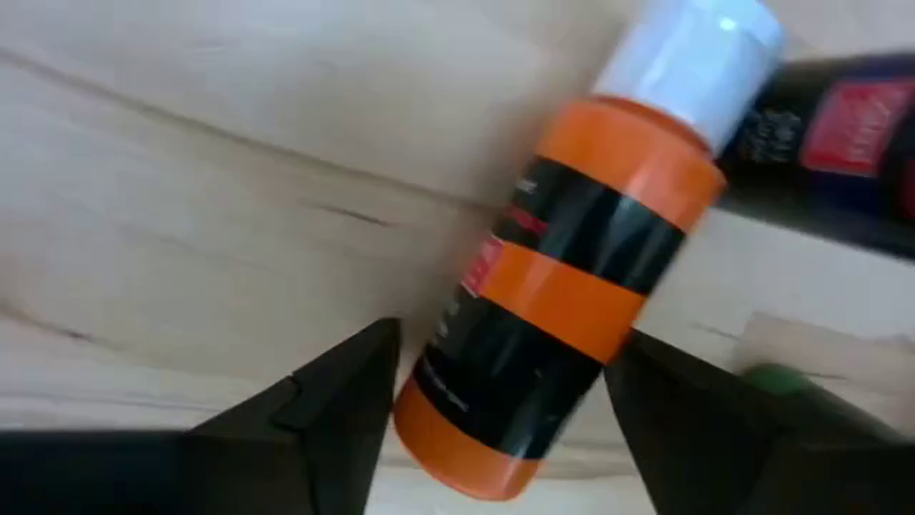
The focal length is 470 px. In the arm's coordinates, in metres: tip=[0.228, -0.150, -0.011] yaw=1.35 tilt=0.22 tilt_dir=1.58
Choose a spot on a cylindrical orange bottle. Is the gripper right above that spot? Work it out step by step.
Cylindrical orange bottle: pixel (621, 185)
Where the gripper would land: (504, 340)
Error right in the image: about 0.010 m
Error up in the image: about 0.039 m
Image right, in the arm's axes = (cos(yaw), sin(yaw)) = (cos(1.35), sin(1.35)) = (0.219, 0.976)
Image up, in the arm's axes = (-sin(yaw), cos(yaw)) = (-0.976, 0.219)
Move = error right * image right + error up * image up = 0.010 * (0.219, 0.976) + 0.039 * (-0.976, 0.219) = (-0.036, 0.018) m
Target = tip + move = (0.228, -0.150) + (-0.036, 0.018) = (0.192, -0.132) m
Length of the move = sqrt((-0.036)^2 + 0.018^2) = 0.040 m
Lined up (within 0.02 m)? 0.040 >= 0.02, so no
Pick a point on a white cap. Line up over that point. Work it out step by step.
White cap: pixel (696, 55)
Where the gripper would land: (504, 340)
Error right in the image: about 0.023 m
Error up in the image: about 0.061 m
Image right, in the arm's axes = (cos(yaw), sin(yaw)) = (cos(1.35), sin(1.35)) = (0.219, 0.976)
Image up, in the arm's axes = (-sin(yaw), cos(yaw)) = (-0.976, 0.219)
Move = error right * image right + error up * image up = 0.023 * (0.219, 0.976) + 0.061 * (-0.976, 0.219) = (-0.054, 0.036) m
Target = tip + move = (0.228, -0.150) + (-0.054, 0.036) = (0.174, -0.114) m
Length of the move = sqrt((-0.054)^2 + 0.036^2) = 0.065 m
Lined up before the move (within 0.02 m)? 0.065 >= 0.02, so no
